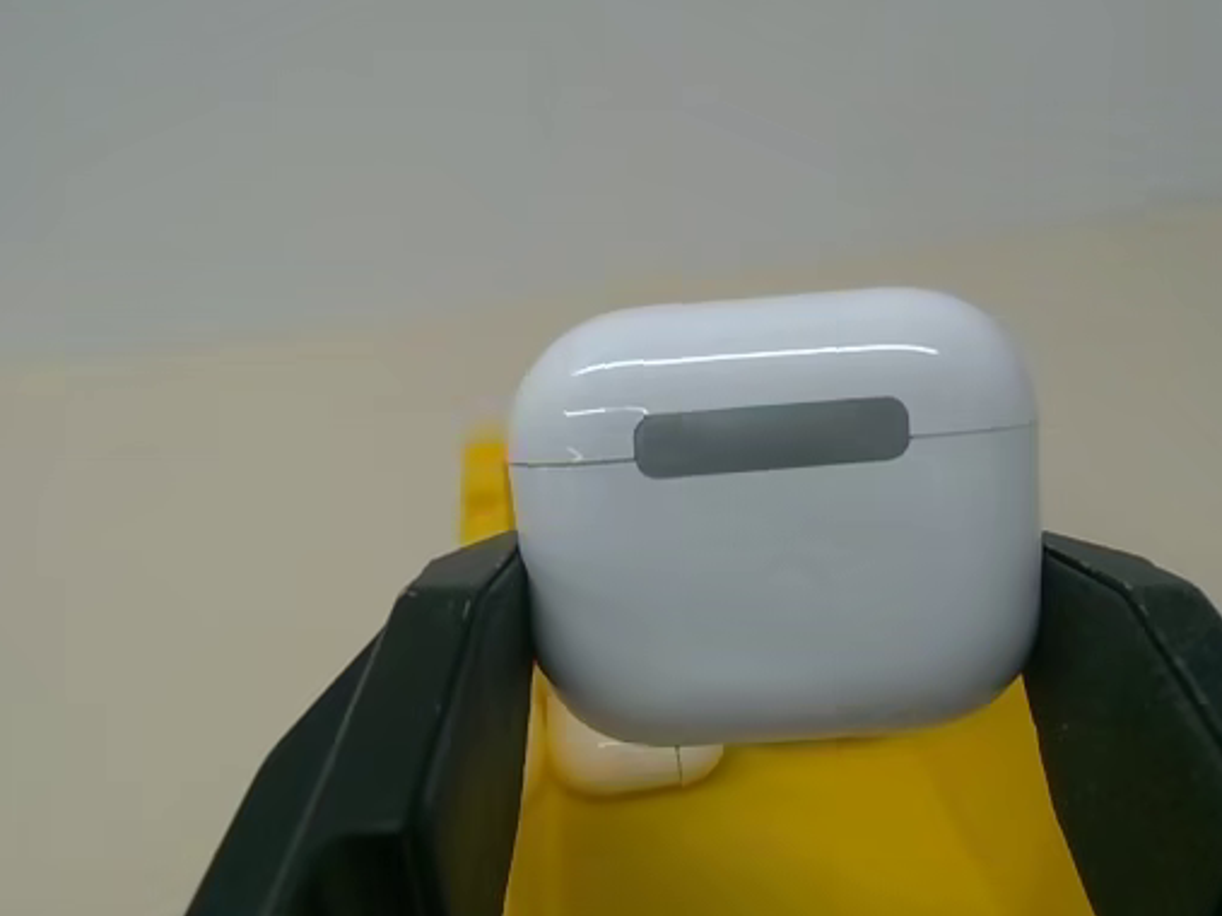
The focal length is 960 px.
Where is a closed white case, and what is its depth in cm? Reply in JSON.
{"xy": [772, 524], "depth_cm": 8.3}
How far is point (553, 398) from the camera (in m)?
0.082
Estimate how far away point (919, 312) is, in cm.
8.4
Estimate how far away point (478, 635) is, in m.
0.079
